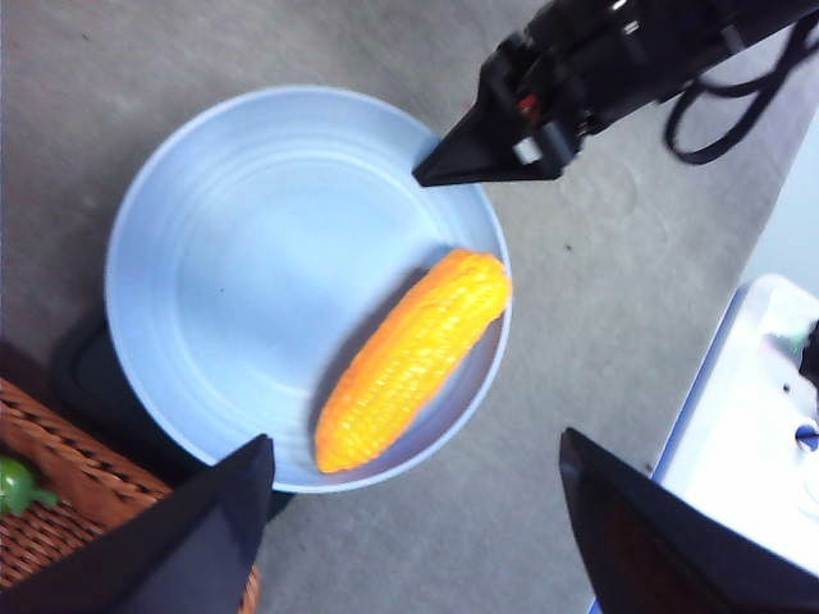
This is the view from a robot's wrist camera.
xyz of the green pepper relative to the camera, in meters, axes x right, y up, z forward. Answer: [-0.202, -0.090, 0.293]
where is the corn relative to the camera? answer as x, y, z in meters, using x right, y up, z forward. Answer: [0.005, -0.014, 0.329]
